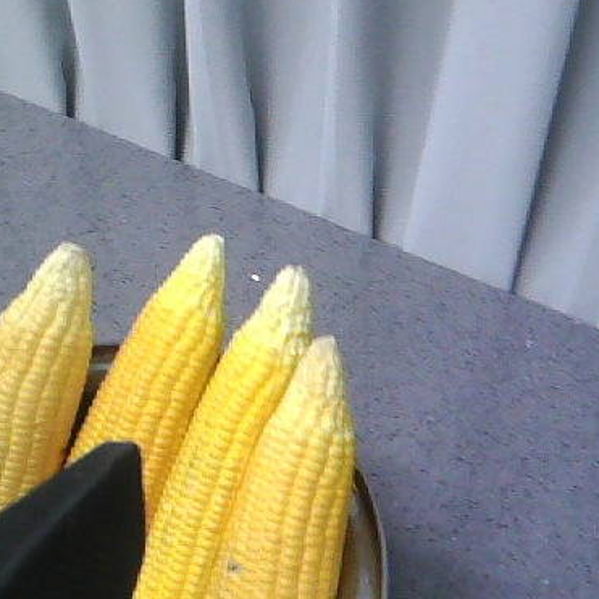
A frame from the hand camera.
The separation between the fingertips and the corn at x=5, y=441 measures 264 mm.
